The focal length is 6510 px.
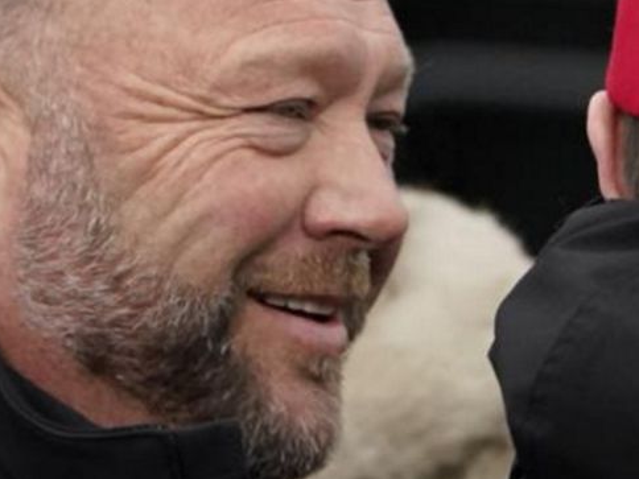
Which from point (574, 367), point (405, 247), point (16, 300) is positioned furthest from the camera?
point (405, 247)

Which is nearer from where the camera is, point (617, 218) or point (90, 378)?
point (617, 218)

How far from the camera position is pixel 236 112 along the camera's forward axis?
18.9 feet

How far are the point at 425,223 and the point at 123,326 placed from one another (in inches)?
49.4

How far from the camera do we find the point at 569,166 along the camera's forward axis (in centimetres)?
1166

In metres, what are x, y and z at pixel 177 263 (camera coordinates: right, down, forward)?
(-0.12, 0.02, 5.62)

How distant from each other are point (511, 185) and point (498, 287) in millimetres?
5091

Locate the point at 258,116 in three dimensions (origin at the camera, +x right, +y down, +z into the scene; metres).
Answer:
(-0.05, -0.11, 5.78)

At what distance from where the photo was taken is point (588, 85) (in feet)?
38.1

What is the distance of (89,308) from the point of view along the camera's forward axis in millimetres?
5519

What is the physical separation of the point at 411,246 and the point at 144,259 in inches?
41.8

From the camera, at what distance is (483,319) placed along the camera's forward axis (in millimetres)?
6567

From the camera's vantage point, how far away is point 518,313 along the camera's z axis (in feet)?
12.7

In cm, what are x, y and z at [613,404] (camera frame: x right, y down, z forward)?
(17, 9, 371)

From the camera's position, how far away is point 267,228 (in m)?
5.71

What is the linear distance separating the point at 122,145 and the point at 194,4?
0.53 ft

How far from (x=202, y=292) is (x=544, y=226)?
5812 mm

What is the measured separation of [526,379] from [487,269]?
2.84 meters

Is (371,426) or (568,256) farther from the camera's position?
(371,426)

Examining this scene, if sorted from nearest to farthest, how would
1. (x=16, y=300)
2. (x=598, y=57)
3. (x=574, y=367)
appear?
(x=574, y=367), (x=16, y=300), (x=598, y=57)

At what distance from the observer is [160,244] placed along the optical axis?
5664mm

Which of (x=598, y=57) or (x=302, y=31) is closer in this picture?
(x=302, y=31)

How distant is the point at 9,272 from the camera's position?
560cm
